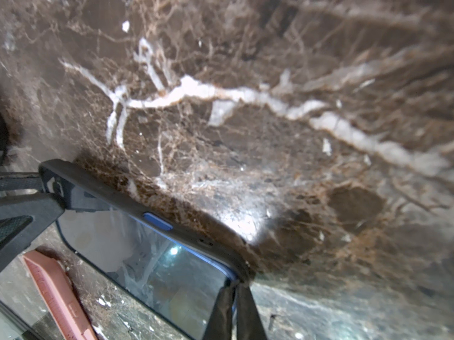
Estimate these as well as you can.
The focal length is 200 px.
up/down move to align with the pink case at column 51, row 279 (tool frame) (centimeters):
down: 8
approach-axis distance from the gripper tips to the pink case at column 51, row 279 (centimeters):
8
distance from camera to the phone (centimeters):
12
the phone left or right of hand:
left
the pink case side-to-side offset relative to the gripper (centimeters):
left: 18
